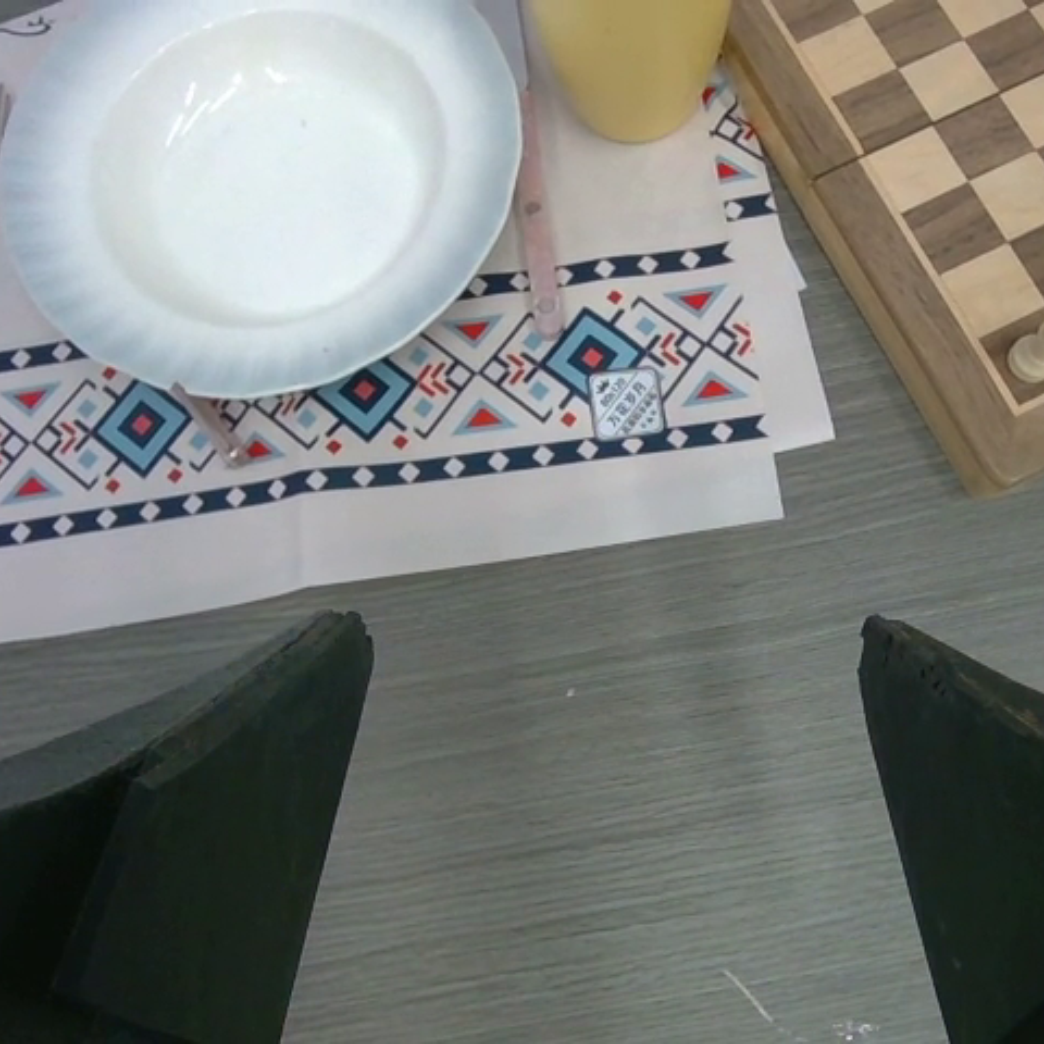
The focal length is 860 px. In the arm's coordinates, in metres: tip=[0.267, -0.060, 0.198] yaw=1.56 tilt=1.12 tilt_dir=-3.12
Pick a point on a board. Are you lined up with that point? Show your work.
Board: pixel (992, 162)
Where the gripper would land, going straight down: (645, 688)
Error right in the image ≈ 0.141 m
Error up in the image ≈ 0.203 m
Image right, in the arm's axes = (cos(yaw), sin(yaw)) = (cos(1.56), sin(1.56)) = (0.011, 1.000)
Image up, in the arm's axes = (-sin(yaw), cos(yaw)) = (-1.000, 0.011)
Move = error right * image right + error up * image up = 0.141 * (0.011, 1.000) + 0.203 * (-1.000, 0.011) = (-0.201, 0.143) m
Goal = tip + move = (0.267, -0.060) + (-0.201, 0.143) = (0.066, 0.083) m
Distance to move = sqrt((-0.201)^2 + 0.143^2) = 0.247 m
Lined up (within 0.02 m)? 0.247 >= 0.02, so no
